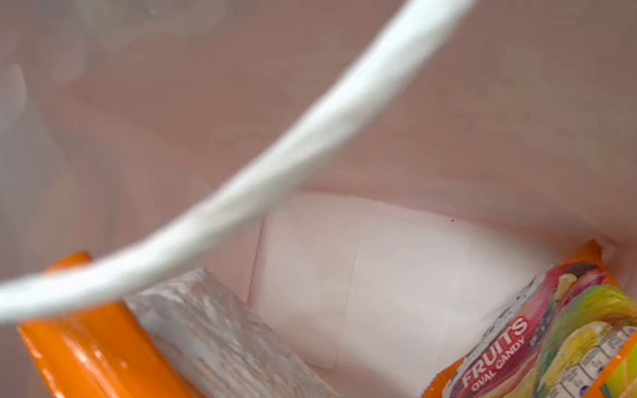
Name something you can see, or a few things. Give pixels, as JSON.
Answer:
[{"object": "cord handle", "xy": [210, 219]}]

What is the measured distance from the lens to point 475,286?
10.72 inches

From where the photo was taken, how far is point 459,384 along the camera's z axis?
0.257m

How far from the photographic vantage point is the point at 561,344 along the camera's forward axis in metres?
0.199

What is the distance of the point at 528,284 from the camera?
245 mm

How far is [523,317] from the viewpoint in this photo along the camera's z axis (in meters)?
0.232

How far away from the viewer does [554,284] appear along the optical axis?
22.1cm
